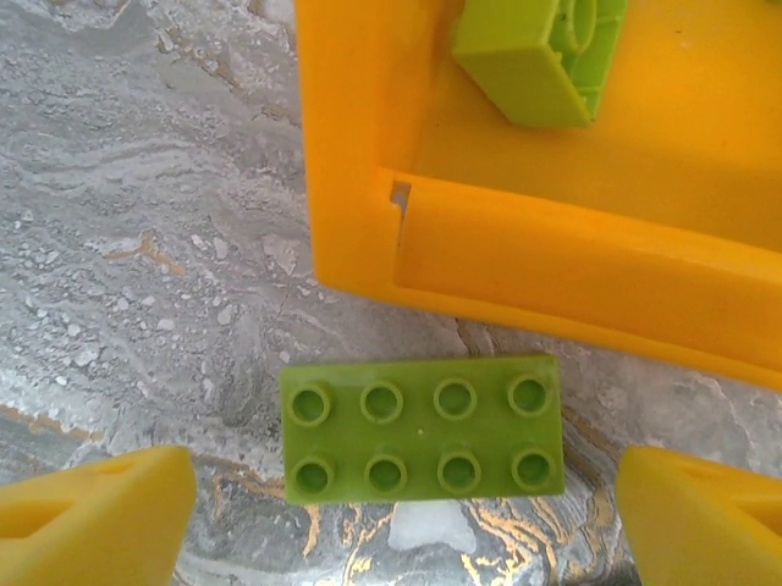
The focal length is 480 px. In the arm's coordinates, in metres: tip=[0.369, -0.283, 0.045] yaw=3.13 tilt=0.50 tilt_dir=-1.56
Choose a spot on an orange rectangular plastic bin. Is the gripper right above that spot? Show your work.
Orange rectangular plastic bin: at (626, 232)
Going straight down, the gripper lands at: (404, 452)
Offset right in the image ≈ 0.034 m
Offset up in the image ≈ 0.043 m
Image right, in the arm's axes = (cos(yaw), sin(yaw)) = (cos(3.13), sin(3.13)) = (-1.000, 0.012)
Image up, in the arm's axes = (-sin(yaw), cos(yaw)) = (-0.012, -1.000)
Move = offset right * image right + offset up * image up = 0.034 * (-1.000, 0.012) + 0.043 * (-0.012, -1.000) = (-0.035, -0.043) m
Goal = tip + move = (0.369, -0.283) + (-0.035, -0.043) = (0.334, -0.326) m
Length of the move = sqrt((-0.035)^2 + (-0.043)^2) = 0.055 m
Lined up (within 0.02 m)? 0.055 >= 0.02, so no
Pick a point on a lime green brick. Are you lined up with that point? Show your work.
Lime green brick: at (539, 55)
Going straight down, the gripper lands at: (404, 452)
Offset right in the image ≈ 0.025 m
Offset up in the image ≈ 0.077 m
Image right, in the arm's axes = (cos(yaw), sin(yaw)) = (cos(3.13), sin(3.13)) = (-1.000, 0.012)
Image up, in the arm's axes = (-sin(yaw), cos(yaw)) = (-0.012, -1.000)
Move = offset right * image right + offset up * image up = 0.025 * (-1.000, 0.012) + 0.077 * (-0.012, -1.000) = (-0.026, -0.077) m
Goal = tip + move = (0.369, -0.283) + (-0.026, -0.077) = (0.343, -0.360) m
Length of the move = sqrt((-0.026)^2 + (-0.077)^2) = 0.081 m
Lined up (within 0.02 m)? 0.081 >= 0.02, so no
